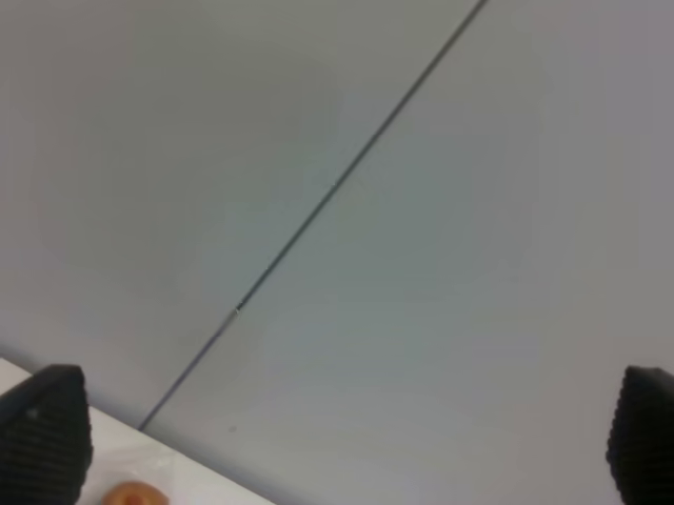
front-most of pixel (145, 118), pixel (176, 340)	Pixel (145, 118).
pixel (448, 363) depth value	547 millimetres.
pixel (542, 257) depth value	477 millimetres.
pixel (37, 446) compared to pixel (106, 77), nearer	Pixel (37, 446).
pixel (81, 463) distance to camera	116 millimetres.
